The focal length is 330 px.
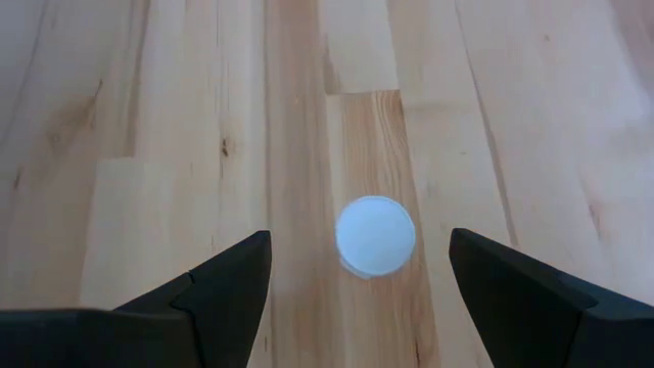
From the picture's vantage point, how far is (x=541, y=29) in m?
0.20

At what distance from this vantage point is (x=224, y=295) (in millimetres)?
71

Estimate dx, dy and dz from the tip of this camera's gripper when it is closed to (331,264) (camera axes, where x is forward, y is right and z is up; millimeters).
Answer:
(55, -10, -19)

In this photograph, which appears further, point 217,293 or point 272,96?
point 272,96

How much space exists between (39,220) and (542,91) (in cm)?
28.8

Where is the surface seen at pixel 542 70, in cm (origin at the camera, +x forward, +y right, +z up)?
(19.3, 12.4, 6.9)

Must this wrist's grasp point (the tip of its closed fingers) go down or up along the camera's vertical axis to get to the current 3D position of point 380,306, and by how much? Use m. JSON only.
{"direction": "down", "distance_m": 0.038}

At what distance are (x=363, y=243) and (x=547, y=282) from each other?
0.169ft

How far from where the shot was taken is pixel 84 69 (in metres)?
0.20

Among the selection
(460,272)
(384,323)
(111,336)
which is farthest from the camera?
(384,323)

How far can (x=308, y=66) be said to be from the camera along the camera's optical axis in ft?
0.65

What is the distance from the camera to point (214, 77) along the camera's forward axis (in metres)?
0.20

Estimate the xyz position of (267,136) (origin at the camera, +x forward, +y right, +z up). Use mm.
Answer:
(186, -36, 29)

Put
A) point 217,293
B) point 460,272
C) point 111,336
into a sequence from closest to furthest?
point 111,336, point 217,293, point 460,272

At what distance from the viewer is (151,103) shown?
19.5cm

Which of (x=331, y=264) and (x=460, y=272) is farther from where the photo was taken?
(x=331, y=264)

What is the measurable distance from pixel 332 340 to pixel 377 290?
31mm

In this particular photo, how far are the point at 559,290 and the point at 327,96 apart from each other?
0.15m

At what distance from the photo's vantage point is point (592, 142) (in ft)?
0.59

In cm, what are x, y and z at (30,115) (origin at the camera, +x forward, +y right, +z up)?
(19.6, -18.0, 4.3)

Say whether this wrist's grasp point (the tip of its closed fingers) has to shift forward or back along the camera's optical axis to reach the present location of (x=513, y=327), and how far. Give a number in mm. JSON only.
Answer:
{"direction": "back", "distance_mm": 34}

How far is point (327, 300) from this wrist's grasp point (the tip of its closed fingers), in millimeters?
63

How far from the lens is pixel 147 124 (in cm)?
19.2

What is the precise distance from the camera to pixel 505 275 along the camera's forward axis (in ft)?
0.25

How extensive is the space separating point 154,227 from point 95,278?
38 mm

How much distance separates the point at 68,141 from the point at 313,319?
172 millimetres

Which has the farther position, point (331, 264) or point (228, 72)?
point (228, 72)
